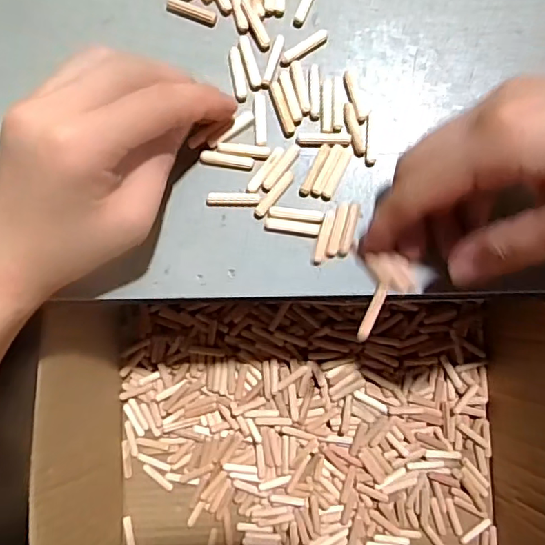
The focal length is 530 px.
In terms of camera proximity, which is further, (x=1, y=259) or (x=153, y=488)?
(x=153, y=488)

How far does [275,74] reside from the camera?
0.302m

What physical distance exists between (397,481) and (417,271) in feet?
0.726

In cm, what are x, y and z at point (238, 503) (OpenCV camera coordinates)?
(-2.7, 18.6, 42.9)

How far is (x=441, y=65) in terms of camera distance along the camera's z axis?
0.304 meters

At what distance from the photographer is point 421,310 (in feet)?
1.438

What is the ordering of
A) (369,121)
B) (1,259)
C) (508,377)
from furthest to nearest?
(508,377)
(369,121)
(1,259)

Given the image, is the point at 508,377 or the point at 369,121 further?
the point at 508,377

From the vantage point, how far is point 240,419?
427mm

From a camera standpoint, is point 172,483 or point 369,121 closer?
point 369,121

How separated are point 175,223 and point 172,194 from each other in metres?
0.016

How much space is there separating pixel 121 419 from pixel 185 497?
0.082 meters

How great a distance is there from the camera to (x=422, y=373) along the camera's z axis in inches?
17.26

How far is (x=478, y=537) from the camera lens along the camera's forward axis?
43.4 cm

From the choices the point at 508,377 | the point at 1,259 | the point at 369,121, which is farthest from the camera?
the point at 508,377

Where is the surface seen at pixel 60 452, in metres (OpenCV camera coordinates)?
(-0.140, 0.119, 0.354)

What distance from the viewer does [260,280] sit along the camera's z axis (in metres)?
0.299

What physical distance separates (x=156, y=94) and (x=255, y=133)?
0.069m

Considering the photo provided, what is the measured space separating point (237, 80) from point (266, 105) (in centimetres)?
2.2

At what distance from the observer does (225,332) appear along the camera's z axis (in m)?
0.433

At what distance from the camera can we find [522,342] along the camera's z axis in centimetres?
38.9

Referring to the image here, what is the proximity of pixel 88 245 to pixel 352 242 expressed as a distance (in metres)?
0.137

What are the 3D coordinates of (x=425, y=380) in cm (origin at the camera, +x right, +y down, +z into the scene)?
(12.6, 8.9, 44.0)
